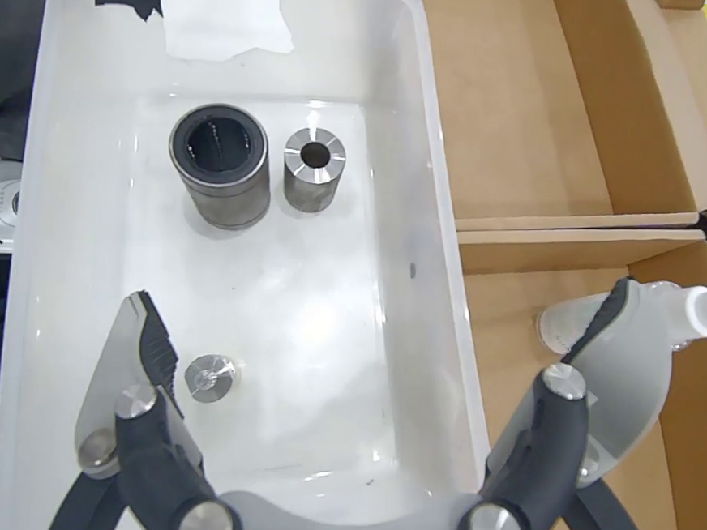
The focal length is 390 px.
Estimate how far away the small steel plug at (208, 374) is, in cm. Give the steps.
True size ≈ 2.5 cm
Opposite edges: (193, 359), (227, 393)
Size in pixels = √((227 - 193)² + (393 - 359)²) = 48 px
Depth = focal length × true size / size in pixels = 390 × 2.5 / 48 = 20.3 cm
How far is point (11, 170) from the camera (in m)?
0.474
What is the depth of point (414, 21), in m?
0.222
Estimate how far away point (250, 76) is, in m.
0.273
